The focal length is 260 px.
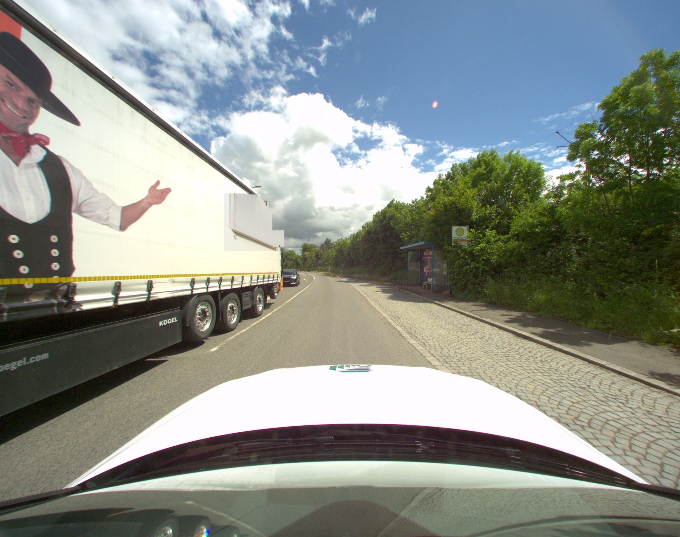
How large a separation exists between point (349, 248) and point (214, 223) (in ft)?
139

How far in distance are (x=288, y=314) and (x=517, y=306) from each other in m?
8.07

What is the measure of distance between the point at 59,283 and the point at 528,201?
14.9 meters

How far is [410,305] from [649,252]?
22.2 feet

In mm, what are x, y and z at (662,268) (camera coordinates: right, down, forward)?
(8001, 5, 6223)

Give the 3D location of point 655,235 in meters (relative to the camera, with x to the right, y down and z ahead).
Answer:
(8.58, -0.90, 6.83)

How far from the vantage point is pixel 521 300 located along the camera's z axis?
900 centimetres

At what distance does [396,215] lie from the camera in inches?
906

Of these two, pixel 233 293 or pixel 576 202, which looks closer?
pixel 233 293

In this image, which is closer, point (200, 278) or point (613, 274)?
point (200, 278)

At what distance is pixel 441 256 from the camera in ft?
45.4

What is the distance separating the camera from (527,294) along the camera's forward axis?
8.82 m

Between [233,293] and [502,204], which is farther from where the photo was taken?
[502,204]

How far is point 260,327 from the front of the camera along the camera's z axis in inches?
274

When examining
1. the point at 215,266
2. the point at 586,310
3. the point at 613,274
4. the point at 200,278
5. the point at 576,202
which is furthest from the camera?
the point at 576,202

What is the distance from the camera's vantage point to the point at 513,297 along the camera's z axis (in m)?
9.35

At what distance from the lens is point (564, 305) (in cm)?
735

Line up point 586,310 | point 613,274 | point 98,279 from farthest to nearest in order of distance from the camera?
point 613,274 > point 586,310 > point 98,279

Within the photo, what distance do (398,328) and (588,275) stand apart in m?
6.46

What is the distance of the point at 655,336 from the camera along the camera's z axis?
197 inches

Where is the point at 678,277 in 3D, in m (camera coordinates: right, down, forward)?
(7.86, 0.21, 5.82)

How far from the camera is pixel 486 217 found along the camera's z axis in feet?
41.2

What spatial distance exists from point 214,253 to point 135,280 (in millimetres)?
2167
